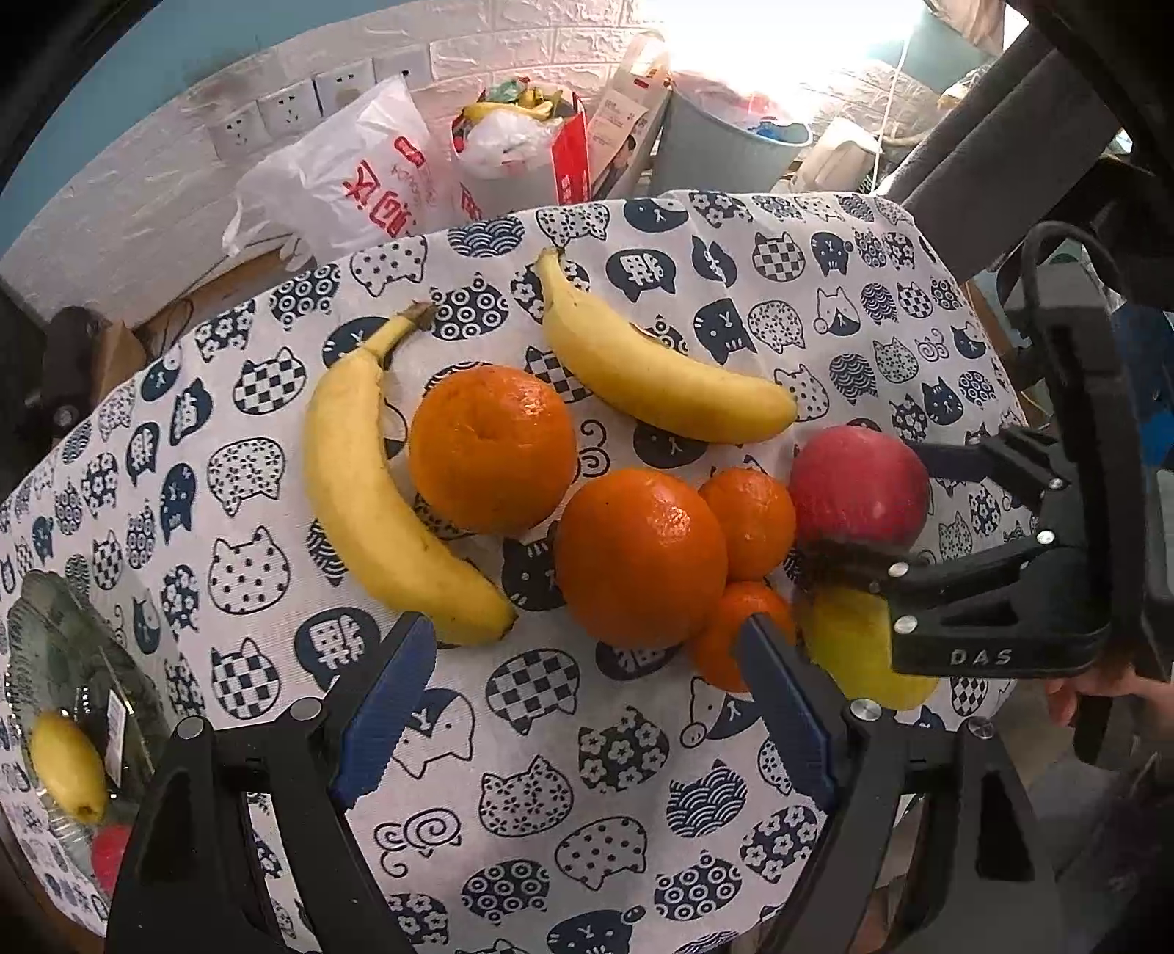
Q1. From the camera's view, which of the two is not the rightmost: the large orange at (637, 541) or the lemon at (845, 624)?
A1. the large orange

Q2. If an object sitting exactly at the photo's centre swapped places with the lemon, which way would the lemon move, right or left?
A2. left

